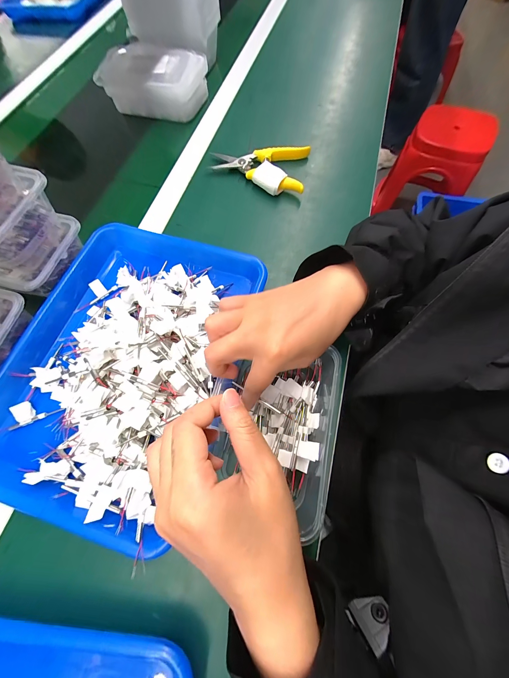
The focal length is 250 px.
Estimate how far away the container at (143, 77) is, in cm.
47.5
